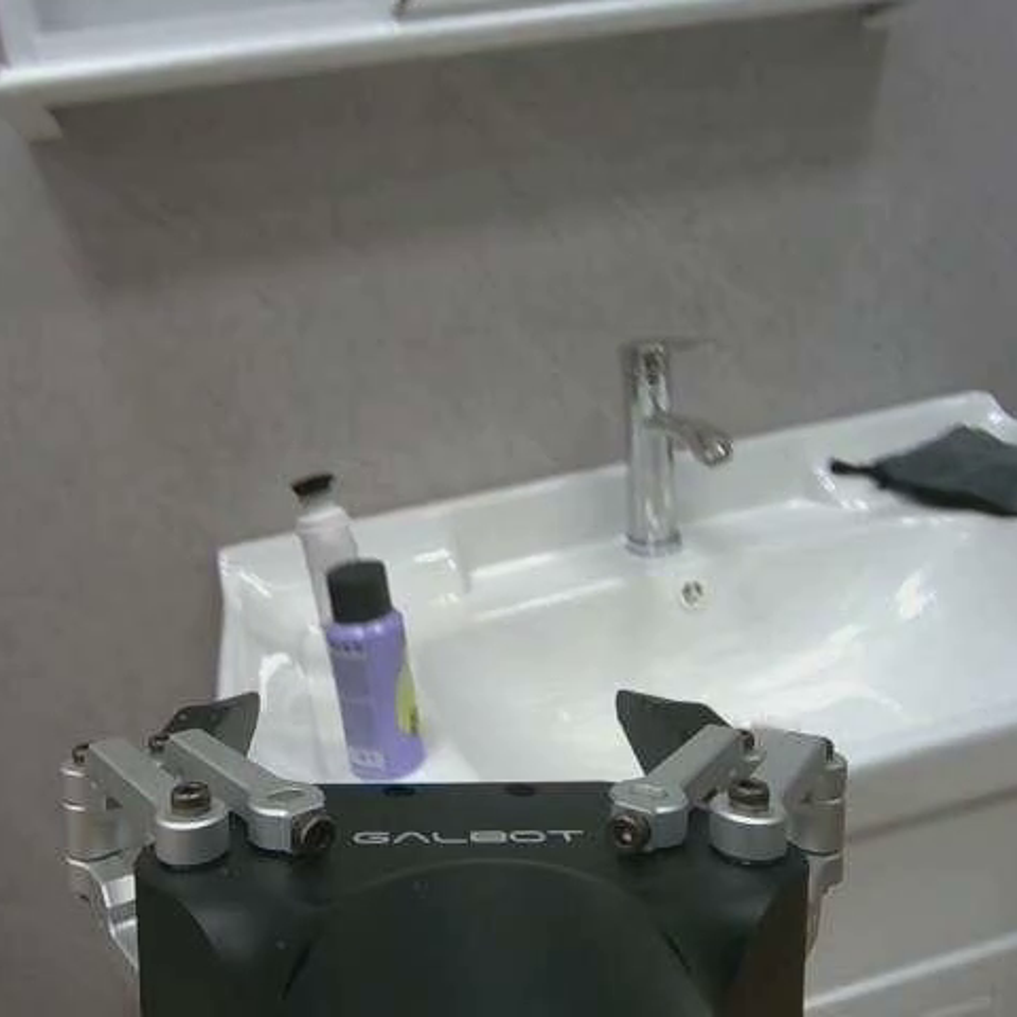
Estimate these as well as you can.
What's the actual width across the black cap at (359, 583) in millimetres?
approx. 30 mm
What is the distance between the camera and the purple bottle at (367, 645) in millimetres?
approx. 453 mm
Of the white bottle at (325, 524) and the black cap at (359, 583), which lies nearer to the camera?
the black cap
